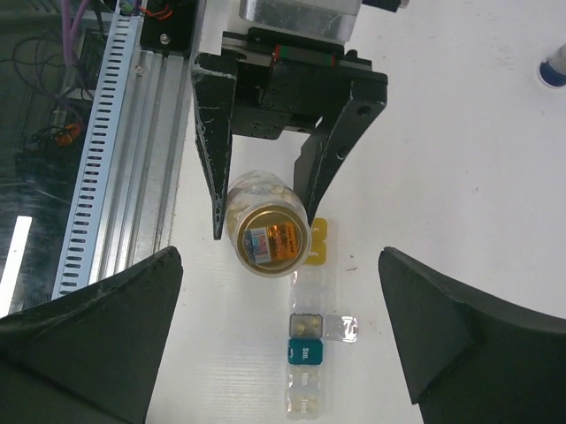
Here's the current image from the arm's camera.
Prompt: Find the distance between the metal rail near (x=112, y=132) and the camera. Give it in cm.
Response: I'd say 45.2 cm.

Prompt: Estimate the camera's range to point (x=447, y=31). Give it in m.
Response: Maybe 0.535 m.

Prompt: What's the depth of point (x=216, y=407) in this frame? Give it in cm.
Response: 39.5 cm.

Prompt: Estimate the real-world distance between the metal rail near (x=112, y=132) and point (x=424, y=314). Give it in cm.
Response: Straight line: 46.2 cm.

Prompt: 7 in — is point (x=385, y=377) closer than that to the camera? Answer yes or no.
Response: No

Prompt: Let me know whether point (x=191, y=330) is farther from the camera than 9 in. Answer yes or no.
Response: Yes

